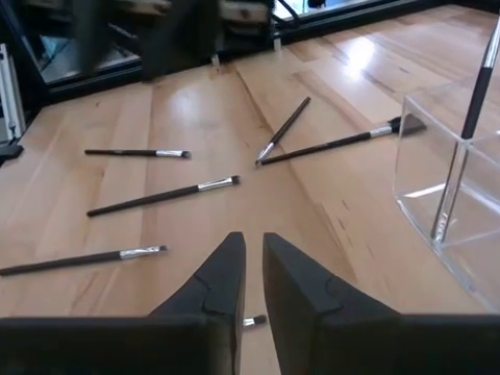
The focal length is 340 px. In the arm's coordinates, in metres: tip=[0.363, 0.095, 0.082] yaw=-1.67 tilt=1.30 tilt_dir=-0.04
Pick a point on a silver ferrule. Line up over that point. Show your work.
Silver ferrule: pixel (152, 250)
Where the gripper would land: below the picture
Gap right in the picture ≈ -0.084 m
Gap up in the picture ≈ 0.099 m
Picture right, in the arm's axes = (cos(yaw), sin(yaw)) = (cos(-1.67), sin(-1.67)) = (-0.099, -0.995)
Picture up, in the arm's axes = (-sin(yaw), cos(yaw)) = (0.995, -0.099)
Move = gap right × picture right + gap up × picture up = -0.084 × (-0.099, -0.995) + 0.099 × (0.995, -0.099) = (0.107, 0.074) m
Target = tip + move = (0.363, 0.095) + (0.107, 0.074) = (0.470, 0.169) m
Distance to move = √(0.107² + 0.074²) = 0.130 m
Lined up before the move (within 0.02 m)? 0.130 ≥ 0.02, so no
